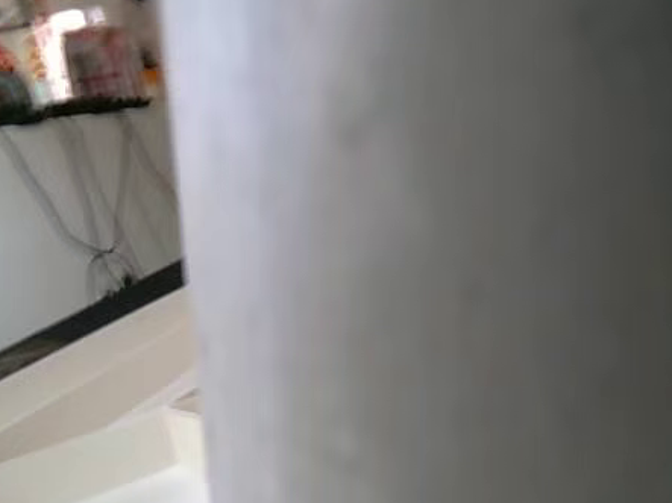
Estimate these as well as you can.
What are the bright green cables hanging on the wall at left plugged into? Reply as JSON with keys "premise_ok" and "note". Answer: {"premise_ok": false, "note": "The hanging cables are grey, not bright green, and it isn't clear what they connect to."}
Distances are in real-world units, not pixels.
How long would a straight line from point (360, 87) to point (457, 402) be? No need to be exact. Answer: About 1 inch.
Straight-line distance, point (216, 441) to point (381, 258)? No need to be exact. Answer: About 1 inch.
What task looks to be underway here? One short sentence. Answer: The task can't be told from this frame, since a blurry grey surface blocks most of the view.
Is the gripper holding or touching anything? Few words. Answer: Can't tell, no gripper clearly visible
